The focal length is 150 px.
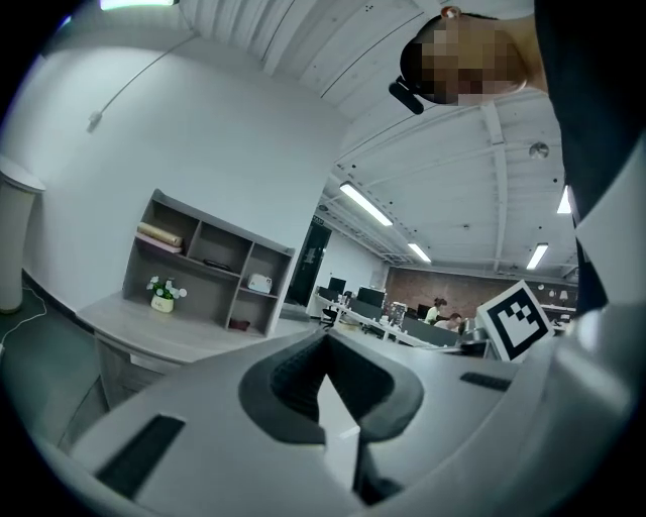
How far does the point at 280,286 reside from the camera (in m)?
0.940

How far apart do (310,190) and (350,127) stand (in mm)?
1106

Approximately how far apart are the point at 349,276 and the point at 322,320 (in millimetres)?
1566

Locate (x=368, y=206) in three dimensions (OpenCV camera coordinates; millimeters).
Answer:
(682, -794, 2194)

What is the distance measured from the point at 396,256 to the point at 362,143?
4.013 m

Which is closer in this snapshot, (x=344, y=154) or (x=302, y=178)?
(x=302, y=178)

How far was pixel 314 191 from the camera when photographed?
1140 millimetres

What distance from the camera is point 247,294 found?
899mm

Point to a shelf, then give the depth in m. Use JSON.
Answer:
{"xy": [207, 265], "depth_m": 0.671}

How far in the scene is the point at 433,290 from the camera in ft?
13.437

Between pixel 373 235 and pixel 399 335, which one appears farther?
pixel 373 235

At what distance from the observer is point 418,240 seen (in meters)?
3.555

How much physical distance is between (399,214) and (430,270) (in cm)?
269.9

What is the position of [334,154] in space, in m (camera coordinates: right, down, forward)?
(0.097, -0.948, 1.231)

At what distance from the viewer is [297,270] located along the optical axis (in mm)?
4567

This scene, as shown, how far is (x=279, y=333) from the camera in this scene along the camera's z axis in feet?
8.264

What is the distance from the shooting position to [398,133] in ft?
4.232

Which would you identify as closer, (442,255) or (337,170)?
(337,170)

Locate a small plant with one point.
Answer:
[163,293]
